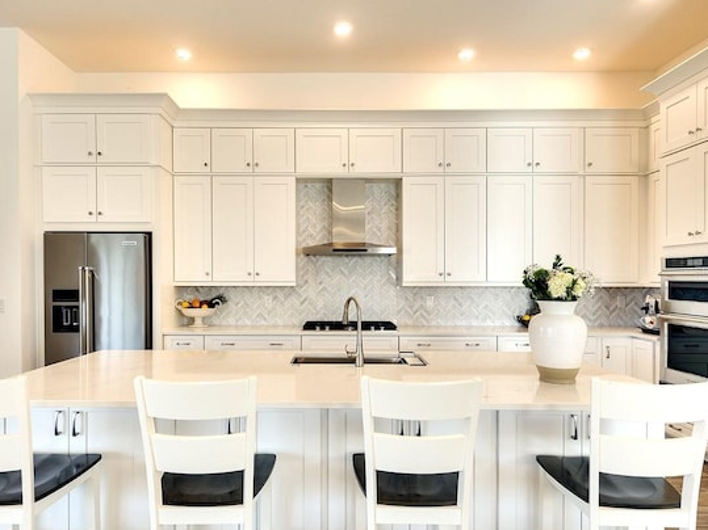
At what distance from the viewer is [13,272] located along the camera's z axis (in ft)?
11.9

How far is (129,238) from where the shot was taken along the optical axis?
3.83 metres

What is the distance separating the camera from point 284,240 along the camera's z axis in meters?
4.34

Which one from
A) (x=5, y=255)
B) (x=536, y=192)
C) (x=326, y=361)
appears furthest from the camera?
(x=536, y=192)

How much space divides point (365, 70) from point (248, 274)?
7.29 ft

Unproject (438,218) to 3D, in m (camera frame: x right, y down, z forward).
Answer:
(0.76, -0.42, 4.38)

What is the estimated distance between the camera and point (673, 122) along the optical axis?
148 inches

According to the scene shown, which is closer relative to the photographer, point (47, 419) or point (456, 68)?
point (47, 419)

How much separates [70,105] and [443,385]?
12.6 feet

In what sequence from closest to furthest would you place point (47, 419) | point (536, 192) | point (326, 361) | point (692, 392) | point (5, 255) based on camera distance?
point (692, 392)
point (47, 419)
point (326, 361)
point (5, 255)
point (536, 192)

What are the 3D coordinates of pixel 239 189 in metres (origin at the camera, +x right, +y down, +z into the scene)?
(-1.04, -0.68, 4.31)

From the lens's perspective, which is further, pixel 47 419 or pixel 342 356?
pixel 342 356

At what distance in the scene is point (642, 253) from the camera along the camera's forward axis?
4.40 metres

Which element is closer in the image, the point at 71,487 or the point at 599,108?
the point at 71,487

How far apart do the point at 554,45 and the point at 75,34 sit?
391 centimetres

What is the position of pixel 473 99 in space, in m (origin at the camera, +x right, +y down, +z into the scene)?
(1.14, -1.59, 4.66)

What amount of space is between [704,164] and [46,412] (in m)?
4.22

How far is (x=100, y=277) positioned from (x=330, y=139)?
227cm

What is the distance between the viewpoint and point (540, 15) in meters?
3.58

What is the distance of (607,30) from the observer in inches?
151

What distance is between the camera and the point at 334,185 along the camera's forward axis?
4.48 m

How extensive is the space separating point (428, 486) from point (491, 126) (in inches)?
137

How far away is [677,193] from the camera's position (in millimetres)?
3717
